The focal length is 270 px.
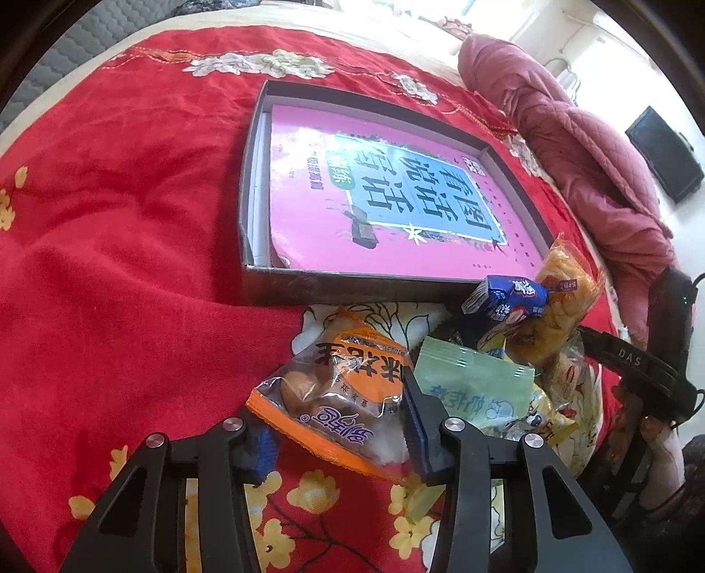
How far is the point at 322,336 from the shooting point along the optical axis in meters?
0.115

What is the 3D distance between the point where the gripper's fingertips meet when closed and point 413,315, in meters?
0.054

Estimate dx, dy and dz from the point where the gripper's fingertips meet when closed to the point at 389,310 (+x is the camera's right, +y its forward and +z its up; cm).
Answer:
(2.4, 2.1, 3.0)

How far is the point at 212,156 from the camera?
6.14 inches

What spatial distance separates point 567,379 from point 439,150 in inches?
11.14

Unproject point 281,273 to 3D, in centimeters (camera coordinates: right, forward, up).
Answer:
(-2.7, 10.8, 1.2)

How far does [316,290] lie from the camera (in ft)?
0.410

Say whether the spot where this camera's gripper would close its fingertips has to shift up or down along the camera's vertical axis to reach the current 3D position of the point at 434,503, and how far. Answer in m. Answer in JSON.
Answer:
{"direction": "down", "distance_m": 0.070}

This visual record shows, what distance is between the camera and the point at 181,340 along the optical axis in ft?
0.320

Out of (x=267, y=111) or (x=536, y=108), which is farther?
(x=536, y=108)

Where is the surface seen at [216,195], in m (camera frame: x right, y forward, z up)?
(-0.083, 0.149, 0.068)

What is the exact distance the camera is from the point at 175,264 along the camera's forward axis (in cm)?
12.1

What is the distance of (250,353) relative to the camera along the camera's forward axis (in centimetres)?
11.2

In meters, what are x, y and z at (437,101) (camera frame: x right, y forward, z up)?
(0.165, 0.377, 0.367)

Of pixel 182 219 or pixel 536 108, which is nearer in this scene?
pixel 182 219

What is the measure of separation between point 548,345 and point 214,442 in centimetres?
19.9

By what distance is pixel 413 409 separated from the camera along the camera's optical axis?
86mm

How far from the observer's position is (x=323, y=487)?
100 mm

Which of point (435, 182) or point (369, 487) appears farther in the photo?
point (435, 182)

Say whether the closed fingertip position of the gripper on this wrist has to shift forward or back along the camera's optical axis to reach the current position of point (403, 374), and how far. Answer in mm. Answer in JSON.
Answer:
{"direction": "back", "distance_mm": 26}

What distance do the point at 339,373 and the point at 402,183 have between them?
182mm

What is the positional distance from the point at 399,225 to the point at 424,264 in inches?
1.37

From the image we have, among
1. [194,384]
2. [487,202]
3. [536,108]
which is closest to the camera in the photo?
[194,384]

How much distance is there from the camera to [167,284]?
0.113 meters

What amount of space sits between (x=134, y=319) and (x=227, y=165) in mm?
124

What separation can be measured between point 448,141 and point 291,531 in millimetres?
403

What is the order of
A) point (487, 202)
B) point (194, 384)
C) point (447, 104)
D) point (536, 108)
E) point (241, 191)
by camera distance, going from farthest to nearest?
point (536, 108) → point (447, 104) → point (487, 202) → point (241, 191) → point (194, 384)
